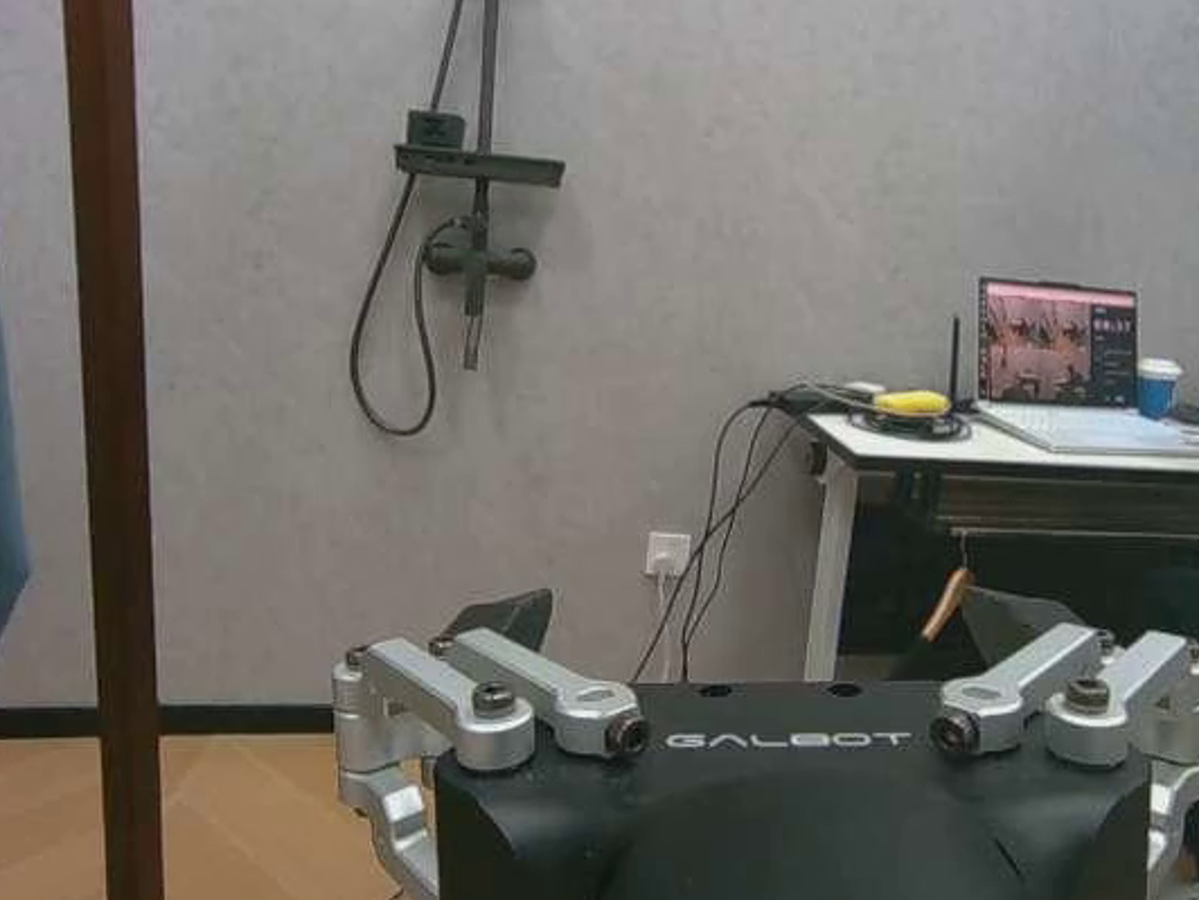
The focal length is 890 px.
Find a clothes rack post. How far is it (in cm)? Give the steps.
Position in the image: (109, 393)
Edge pixels: (84, 391), (145, 388)
Size in the image = sqrt((145 - 84)^2 + (391 - 388)^2) = 61 px
True size: about 5.3 cm
Distance from the camera = focal length * true size / size in the image = 890 * 5.3 / 61 = 77.3 cm
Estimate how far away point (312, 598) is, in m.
1.69
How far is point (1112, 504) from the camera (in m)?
1.44
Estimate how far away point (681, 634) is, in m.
1.83
